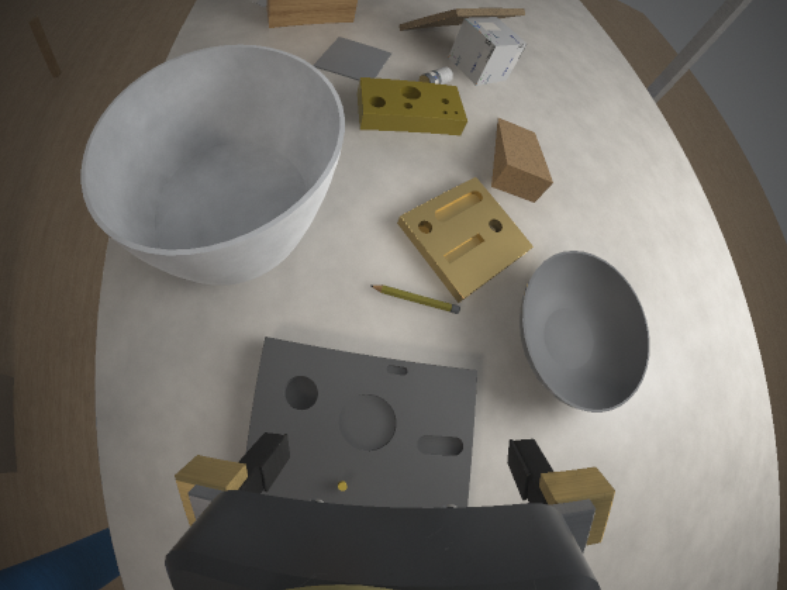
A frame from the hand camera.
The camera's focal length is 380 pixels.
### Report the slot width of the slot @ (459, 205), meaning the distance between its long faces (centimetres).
1.7

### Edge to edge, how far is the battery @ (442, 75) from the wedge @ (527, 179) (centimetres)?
9.3

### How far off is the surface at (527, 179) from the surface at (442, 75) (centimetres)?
21.5

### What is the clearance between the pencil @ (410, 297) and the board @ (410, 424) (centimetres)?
6.0

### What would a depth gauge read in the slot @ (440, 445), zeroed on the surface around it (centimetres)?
0.8

